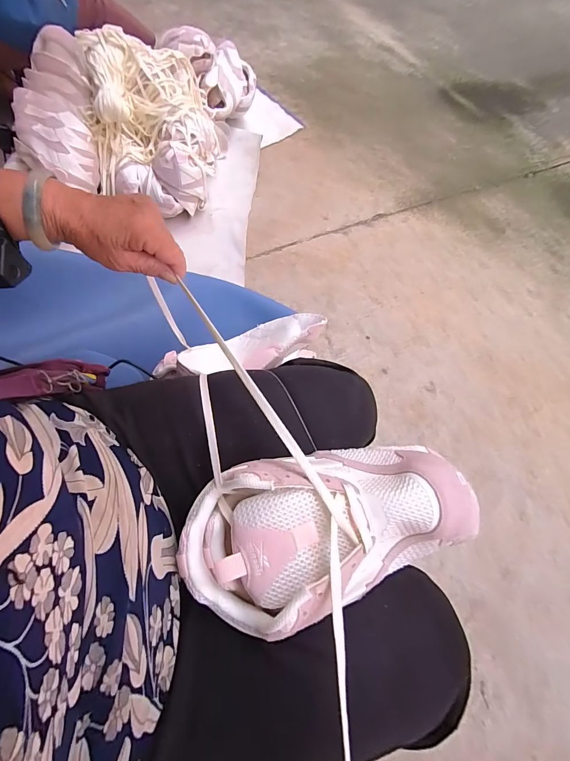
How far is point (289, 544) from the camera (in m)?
0.25
